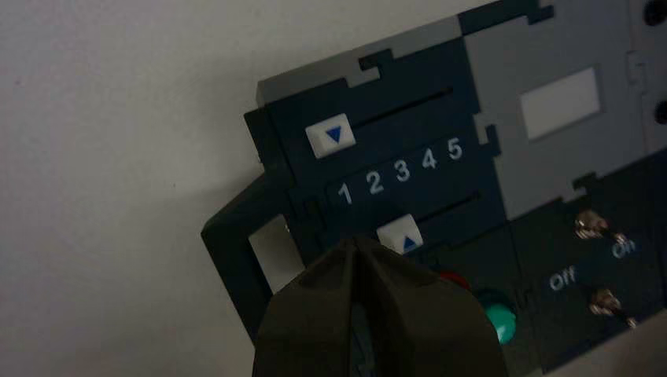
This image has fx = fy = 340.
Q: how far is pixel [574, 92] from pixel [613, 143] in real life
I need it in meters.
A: 0.041
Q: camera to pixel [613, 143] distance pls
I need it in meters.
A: 0.193
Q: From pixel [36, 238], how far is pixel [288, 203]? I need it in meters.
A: 0.173
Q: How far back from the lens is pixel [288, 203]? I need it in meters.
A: 0.155
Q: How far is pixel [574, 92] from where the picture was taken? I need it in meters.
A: 0.182
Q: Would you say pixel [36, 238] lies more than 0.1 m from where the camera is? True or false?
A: True
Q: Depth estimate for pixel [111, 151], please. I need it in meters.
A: 0.210
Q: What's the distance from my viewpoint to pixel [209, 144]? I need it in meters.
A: 0.222
